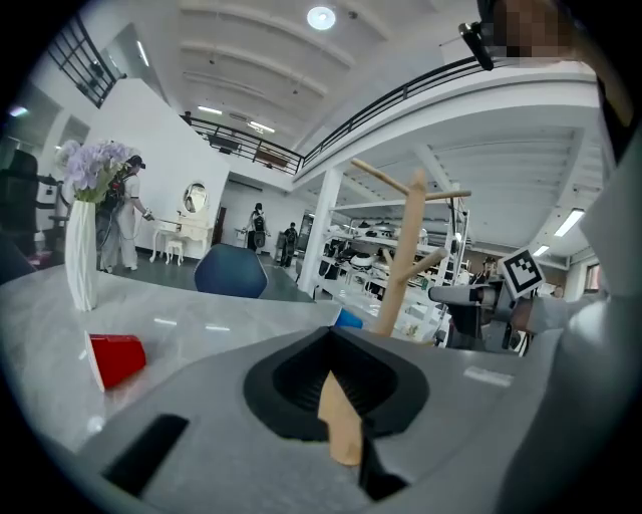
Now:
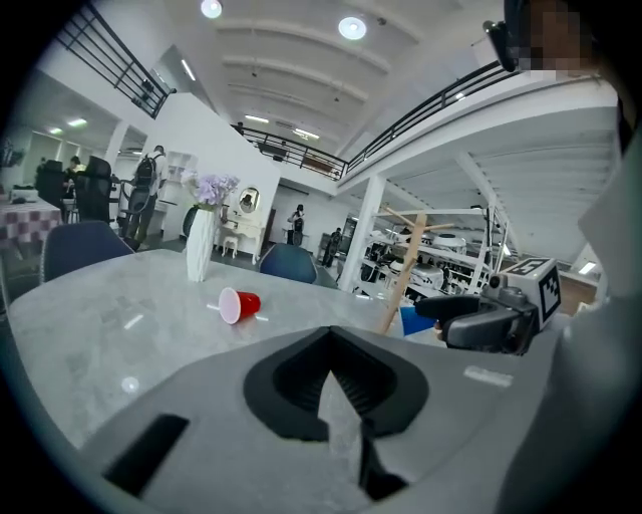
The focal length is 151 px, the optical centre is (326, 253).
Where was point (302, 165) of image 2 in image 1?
[255, 158]
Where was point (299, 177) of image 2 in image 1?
[251, 171]
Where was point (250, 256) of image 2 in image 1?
[196, 262]
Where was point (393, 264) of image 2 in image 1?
[354, 259]
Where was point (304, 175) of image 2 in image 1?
[257, 169]
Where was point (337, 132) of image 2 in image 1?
[293, 126]
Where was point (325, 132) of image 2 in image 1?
[281, 125]
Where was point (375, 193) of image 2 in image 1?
[332, 187]
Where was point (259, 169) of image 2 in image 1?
[206, 162]
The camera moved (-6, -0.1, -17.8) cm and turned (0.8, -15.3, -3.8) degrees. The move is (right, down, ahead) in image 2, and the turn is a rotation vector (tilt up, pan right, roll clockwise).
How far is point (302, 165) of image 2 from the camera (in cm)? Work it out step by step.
Match in image 1: (255, 158)
Lens distortion: too large to triangulate
Depth by eye: about 464.2 cm
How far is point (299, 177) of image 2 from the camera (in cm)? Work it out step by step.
Match in image 1: (251, 171)
Lens distortion: too large to triangulate
Depth by eye: about 445.8 cm
